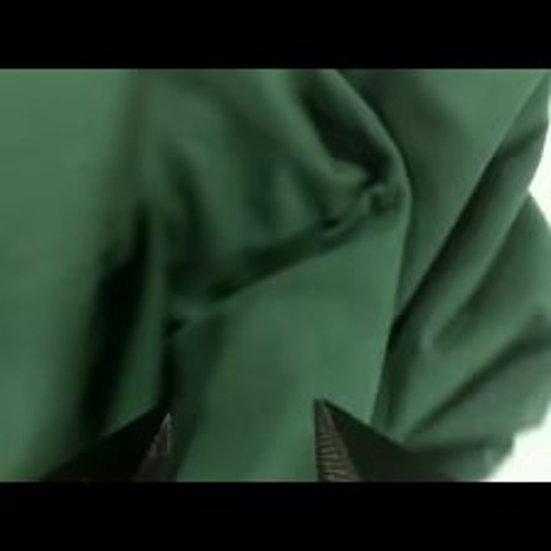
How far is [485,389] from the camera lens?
0.230 m

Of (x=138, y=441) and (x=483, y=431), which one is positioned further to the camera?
(x=483, y=431)

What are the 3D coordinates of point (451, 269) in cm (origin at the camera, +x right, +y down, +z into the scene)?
(8.5, -1.5, 22.6)

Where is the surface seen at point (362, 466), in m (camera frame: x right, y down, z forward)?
(0.032, 0.041, 0.145)

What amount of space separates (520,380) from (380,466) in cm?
11.9

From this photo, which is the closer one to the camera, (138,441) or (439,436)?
(138,441)

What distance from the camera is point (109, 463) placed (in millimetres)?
139

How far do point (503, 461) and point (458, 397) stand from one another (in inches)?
1.33

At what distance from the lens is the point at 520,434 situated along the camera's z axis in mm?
233

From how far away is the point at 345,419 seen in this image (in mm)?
174

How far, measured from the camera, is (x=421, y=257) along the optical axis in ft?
0.717

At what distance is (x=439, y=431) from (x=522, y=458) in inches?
1.50

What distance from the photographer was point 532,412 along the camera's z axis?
232mm

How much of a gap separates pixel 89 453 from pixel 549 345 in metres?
0.186

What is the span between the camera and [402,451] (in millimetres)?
151

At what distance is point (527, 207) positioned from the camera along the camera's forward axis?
0.231 meters

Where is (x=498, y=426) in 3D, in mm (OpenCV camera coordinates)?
(106, 49, 231)

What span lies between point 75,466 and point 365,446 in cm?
7.6

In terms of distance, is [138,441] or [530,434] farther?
[530,434]

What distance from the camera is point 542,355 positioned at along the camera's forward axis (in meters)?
0.230
